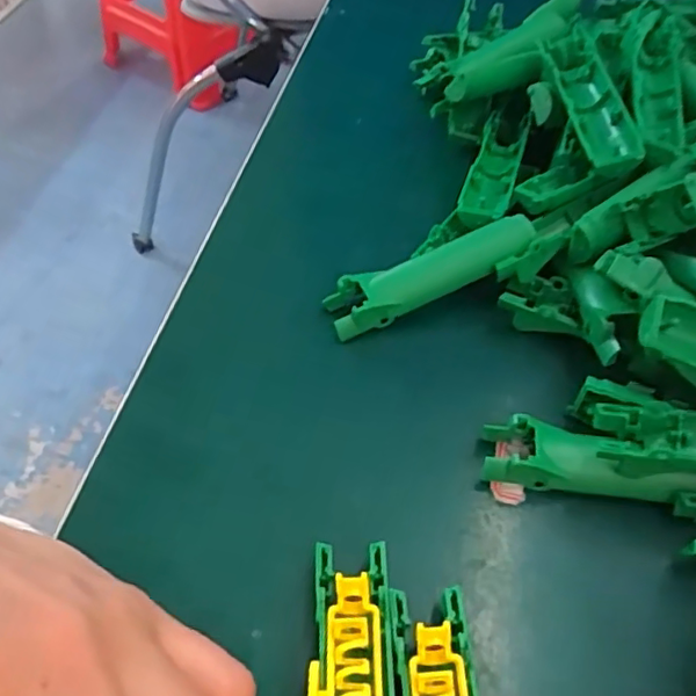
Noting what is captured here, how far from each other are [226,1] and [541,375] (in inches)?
35.01

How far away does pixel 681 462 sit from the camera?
187 mm

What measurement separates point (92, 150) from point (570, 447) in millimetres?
1449

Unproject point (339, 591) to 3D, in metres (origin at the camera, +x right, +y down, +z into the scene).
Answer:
(-0.002, 0.060, 0.170)

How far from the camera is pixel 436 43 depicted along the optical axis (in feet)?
1.107

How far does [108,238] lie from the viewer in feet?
4.381

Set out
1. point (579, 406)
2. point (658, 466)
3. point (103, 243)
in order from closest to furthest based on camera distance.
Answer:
point (658, 466)
point (579, 406)
point (103, 243)

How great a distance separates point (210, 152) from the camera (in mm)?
1520

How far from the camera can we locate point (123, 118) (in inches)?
60.42

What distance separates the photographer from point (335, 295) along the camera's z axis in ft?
0.796

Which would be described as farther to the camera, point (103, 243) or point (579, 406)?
point (103, 243)

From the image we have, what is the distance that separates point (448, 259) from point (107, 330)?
1.091m

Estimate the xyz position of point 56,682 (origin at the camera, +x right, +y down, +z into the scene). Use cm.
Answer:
(-5.2, 6.0, 12.4)

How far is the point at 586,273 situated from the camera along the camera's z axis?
237 millimetres

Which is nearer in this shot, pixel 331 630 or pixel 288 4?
pixel 331 630

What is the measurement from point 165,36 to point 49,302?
2.347ft

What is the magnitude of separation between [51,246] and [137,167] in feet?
0.795

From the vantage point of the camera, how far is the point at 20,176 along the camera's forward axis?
4.743 feet

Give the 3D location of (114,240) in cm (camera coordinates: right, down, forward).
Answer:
(-45.4, -20.9, 133.3)

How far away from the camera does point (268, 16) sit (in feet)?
3.120

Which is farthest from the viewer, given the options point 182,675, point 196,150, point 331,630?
point 196,150

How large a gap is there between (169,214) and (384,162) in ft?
3.796

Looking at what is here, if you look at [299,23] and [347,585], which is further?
[299,23]
